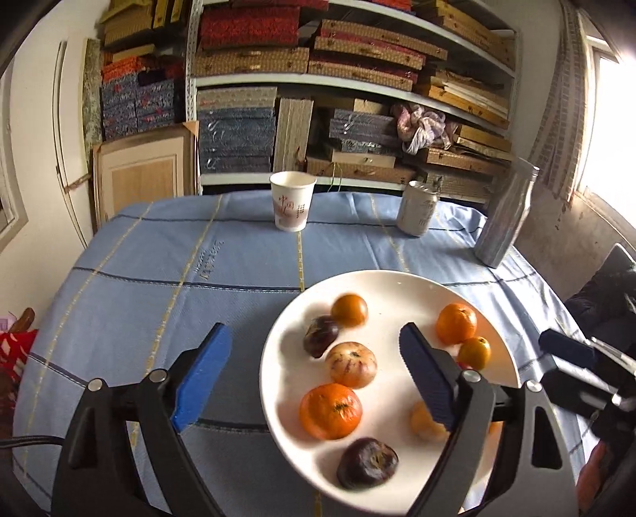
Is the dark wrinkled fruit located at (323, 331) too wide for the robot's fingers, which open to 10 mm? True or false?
True.
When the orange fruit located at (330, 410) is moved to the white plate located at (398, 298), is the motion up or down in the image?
Up.
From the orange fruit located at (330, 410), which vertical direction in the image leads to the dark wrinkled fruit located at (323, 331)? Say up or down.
Up.
